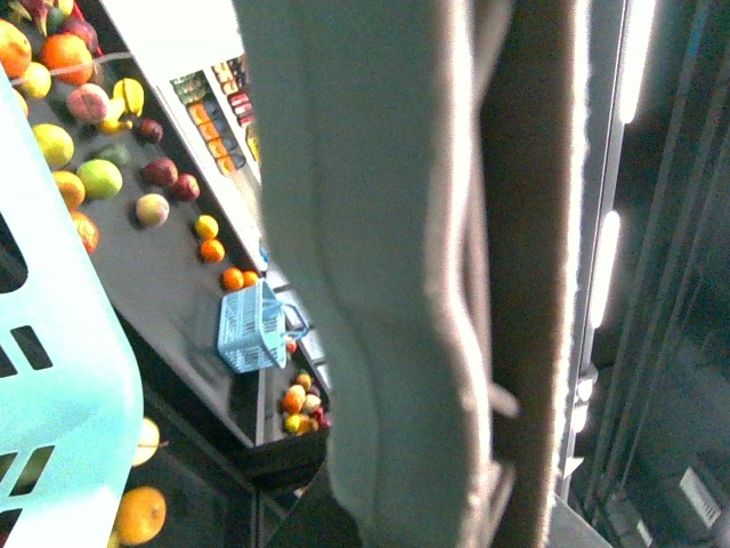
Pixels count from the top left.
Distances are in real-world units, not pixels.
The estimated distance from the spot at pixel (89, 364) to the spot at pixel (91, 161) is 0.819 m.
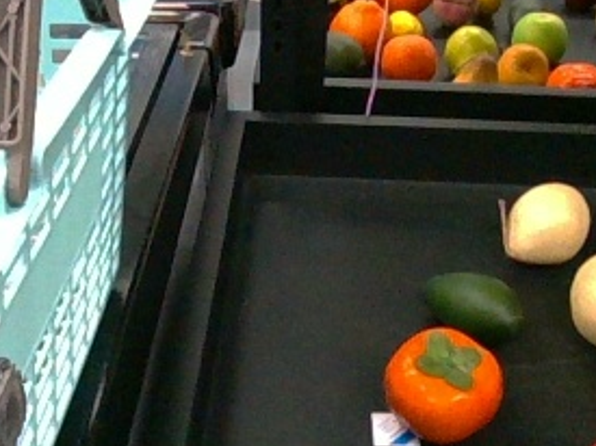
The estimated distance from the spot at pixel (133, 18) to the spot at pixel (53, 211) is 0.133 m.
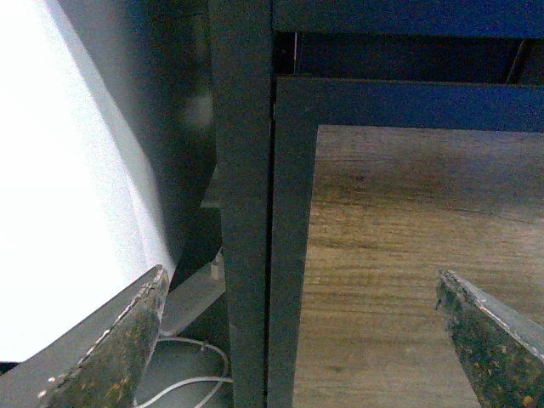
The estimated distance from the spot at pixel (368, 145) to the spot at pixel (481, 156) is 0.076 m.
